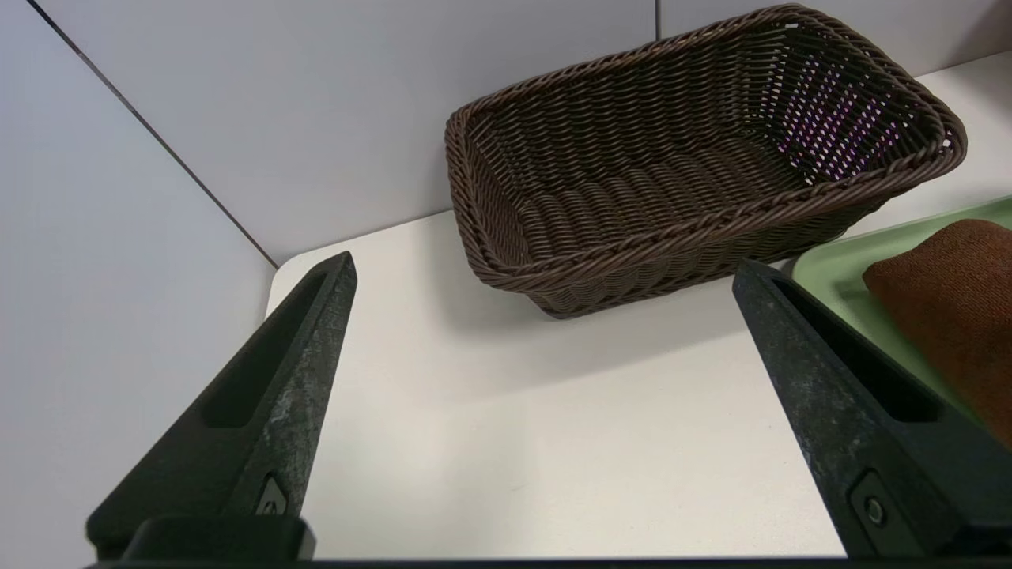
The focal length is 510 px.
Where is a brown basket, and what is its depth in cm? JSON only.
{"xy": [696, 158], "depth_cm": 44.5}
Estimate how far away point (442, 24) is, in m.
0.37
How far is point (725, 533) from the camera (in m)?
0.28
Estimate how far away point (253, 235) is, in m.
0.49
